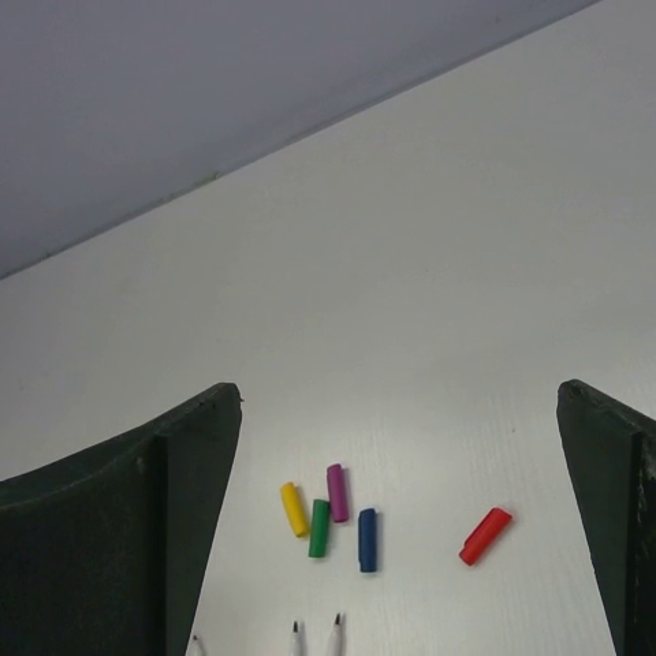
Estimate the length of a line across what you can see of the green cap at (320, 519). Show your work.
True size ≈ 4.0 cm
Opposite edges: (317, 556), (322, 499)
Size in the image = √((322 - 317)² + (556 - 499)²) = 57 px
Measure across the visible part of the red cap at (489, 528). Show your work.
True size ≈ 4.0 cm
Opposite edges: (464, 559), (504, 511)
Size in the image = √((504 - 464)² + (559 - 511)²) = 62 px
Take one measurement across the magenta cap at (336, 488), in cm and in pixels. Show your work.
True size ≈ 4.2 cm
Opposite edges: (334, 465), (341, 522)
Size in the image = √((341 - 334)² + (522 - 465)²) = 57 px
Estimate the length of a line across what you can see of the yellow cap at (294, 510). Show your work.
True size ≈ 4.2 cm
Opposite edges: (286, 484), (303, 536)
Size in the image = √((303 - 286)² + (536 - 484)²) = 55 px
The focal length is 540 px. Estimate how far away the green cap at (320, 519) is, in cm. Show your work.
Depth = focal length × true size / size in the image = 540 × 4.0 / 57 = 37.9 cm
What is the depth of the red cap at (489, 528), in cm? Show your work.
Depth = focal length × true size / size in the image = 540 × 4.0 / 62 = 34.8 cm
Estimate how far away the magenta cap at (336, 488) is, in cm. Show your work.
Depth = focal length × true size / size in the image = 540 × 4.2 / 57 = 39.8 cm
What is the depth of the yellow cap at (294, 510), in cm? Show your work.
Depth = focal length × true size / size in the image = 540 × 4.2 / 55 = 41.2 cm
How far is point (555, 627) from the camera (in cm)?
30.9
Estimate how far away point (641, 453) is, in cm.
9.8
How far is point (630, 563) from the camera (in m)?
0.103
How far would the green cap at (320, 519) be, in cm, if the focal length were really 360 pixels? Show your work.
Depth = focal length × true size / size in the image = 360 × 4.0 / 57 = 25.3 cm
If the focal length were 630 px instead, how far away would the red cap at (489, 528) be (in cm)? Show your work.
Depth = focal length × true size / size in the image = 630 × 4.0 / 62 = 40.6 cm
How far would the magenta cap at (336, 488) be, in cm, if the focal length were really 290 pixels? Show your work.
Depth = focal length × true size / size in the image = 290 × 4.2 / 57 = 21.4 cm
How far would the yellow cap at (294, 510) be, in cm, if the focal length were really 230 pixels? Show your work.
Depth = focal length × true size / size in the image = 230 × 4.2 / 55 = 17.6 cm
